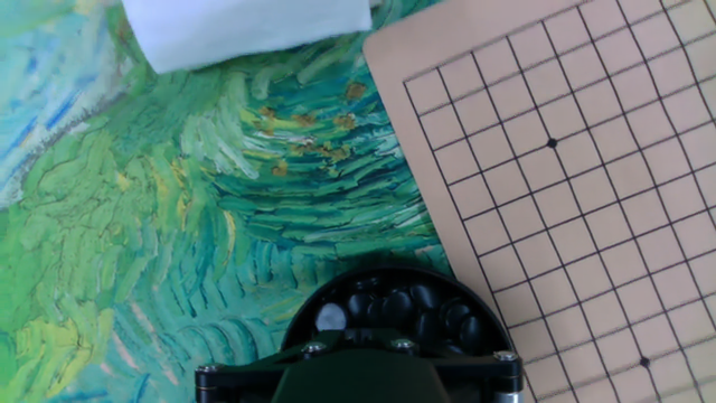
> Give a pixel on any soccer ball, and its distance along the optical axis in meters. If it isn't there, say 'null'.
null
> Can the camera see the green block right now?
no
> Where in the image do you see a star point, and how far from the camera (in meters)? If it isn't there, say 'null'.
(550, 142), 0.31 m
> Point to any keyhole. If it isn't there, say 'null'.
null
